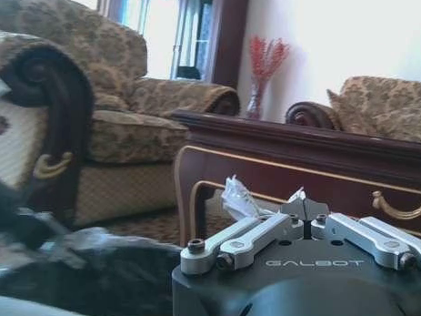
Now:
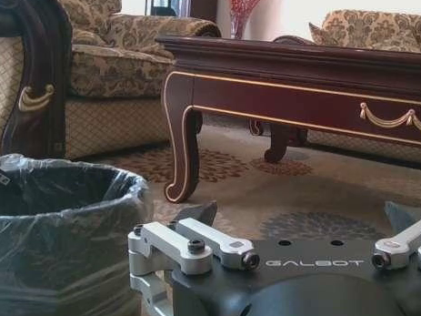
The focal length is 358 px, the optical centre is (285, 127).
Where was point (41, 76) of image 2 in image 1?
[60, 144]
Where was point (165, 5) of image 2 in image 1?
[191, 64]
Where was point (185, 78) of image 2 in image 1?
[198, 153]
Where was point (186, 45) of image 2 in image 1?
[201, 122]
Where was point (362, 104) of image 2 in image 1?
[376, 192]
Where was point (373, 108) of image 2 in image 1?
[387, 198]
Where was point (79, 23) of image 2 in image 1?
[105, 87]
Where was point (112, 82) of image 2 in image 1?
[129, 149]
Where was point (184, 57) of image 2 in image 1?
[198, 133]
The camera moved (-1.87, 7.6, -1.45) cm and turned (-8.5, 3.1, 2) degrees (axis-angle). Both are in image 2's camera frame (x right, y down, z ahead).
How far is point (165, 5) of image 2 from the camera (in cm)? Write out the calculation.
In image 1: (191, 64)
Lens distortion: small
Without the rotation = (191, 64) rotated by (8.5, -3.1, -2) degrees = (163, 10)
Disparity in y = 10 - 5 = 5 px, too small to triangulate
Depth by eye ≈ 330.1 cm
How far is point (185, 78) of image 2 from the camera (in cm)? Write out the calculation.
In image 1: (198, 153)
Lens distortion: small
Without the rotation = (198, 153) rotated by (8.5, -3.1, -2) degrees = (177, 103)
Disparity in y = 103 - 78 = 25 px
Pixels from centre = 103 - 127 = -24 px
Depth = (focal length × move down - pixels from centre × move ahead) / disparity = (358 × 7.6 - (-24) × (-1.45)) / 25 = (2720.8 - 34.8) / 25 = 2686 / 25 = 107.4 cm
